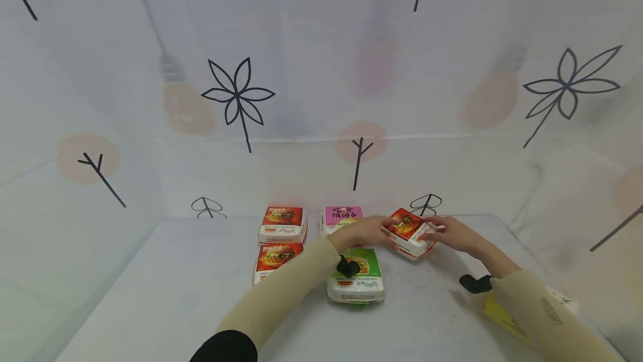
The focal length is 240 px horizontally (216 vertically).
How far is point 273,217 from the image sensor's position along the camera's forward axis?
623 mm

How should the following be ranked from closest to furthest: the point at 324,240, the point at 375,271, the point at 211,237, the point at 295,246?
the point at 324,240 < the point at 375,271 < the point at 295,246 < the point at 211,237

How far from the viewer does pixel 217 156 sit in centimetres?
56.7

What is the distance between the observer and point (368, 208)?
670 mm

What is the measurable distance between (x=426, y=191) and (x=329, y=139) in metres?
0.319

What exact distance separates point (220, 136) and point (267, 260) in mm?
321

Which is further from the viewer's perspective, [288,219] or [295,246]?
[288,219]

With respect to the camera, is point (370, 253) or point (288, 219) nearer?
point (370, 253)

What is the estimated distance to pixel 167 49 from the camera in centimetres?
40.9

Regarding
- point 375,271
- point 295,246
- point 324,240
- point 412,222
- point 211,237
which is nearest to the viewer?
point 324,240

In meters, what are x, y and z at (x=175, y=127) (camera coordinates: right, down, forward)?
(-0.295, -0.127, 0.507)

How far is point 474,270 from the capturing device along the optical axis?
0.536 metres

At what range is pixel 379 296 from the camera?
46.0cm

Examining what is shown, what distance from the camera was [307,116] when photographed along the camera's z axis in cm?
50.1

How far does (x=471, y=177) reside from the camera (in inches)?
23.38

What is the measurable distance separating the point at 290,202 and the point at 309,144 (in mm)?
204

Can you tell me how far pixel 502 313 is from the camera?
42.2 cm

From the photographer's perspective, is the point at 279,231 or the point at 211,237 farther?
the point at 211,237

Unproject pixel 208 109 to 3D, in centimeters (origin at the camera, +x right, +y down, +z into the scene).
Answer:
(-21.5, -16.3, 48.7)

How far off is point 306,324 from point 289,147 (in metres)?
0.404

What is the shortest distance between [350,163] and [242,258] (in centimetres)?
39.0

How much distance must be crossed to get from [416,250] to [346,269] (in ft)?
0.676

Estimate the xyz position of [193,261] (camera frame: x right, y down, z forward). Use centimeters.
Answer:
(-30.5, 22.6, 59.9)
